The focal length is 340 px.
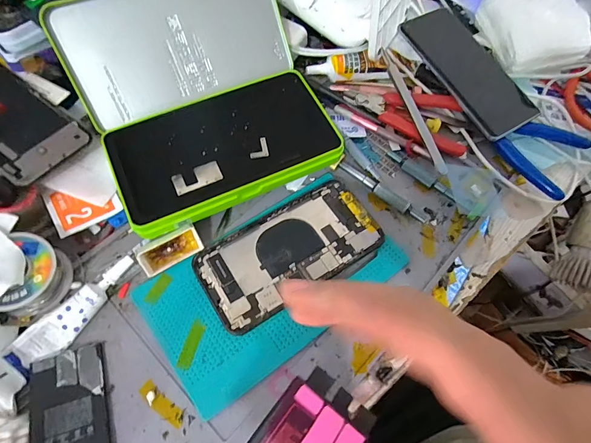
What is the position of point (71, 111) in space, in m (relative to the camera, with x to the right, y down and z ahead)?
(-0.201, -0.099, 0.307)

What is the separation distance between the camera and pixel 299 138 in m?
0.30

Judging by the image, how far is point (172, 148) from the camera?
0.30 meters

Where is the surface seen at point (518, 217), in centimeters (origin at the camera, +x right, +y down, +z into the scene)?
(21.4, -0.4, 32.8)

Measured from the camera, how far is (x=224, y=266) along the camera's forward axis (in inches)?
10.81

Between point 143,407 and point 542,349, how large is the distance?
85.5 centimetres

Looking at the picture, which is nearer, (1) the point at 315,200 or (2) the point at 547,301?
(1) the point at 315,200

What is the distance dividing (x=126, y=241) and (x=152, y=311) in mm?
69

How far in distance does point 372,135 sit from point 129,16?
24.3cm

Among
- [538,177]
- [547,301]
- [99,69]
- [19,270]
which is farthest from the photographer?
[547,301]

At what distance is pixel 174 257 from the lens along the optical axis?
27.7 centimetres

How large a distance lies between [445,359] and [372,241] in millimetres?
175

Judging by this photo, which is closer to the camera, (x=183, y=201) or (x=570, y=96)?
(x=183, y=201)

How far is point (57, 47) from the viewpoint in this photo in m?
0.27

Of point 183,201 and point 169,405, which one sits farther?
point 183,201

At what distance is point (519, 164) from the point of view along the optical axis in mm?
337

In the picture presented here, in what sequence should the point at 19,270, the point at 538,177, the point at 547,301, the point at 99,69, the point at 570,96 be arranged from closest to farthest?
the point at 19,270
the point at 99,69
the point at 538,177
the point at 570,96
the point at 547,301

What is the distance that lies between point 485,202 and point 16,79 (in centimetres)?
43.5

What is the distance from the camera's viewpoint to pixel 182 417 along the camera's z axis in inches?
9.26

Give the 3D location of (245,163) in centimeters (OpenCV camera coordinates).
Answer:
(-4.3, -5.0, 29.7)

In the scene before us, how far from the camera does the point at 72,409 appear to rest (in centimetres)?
22.7

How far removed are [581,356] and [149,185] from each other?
0.89m

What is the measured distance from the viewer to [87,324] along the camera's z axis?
0.836 ft
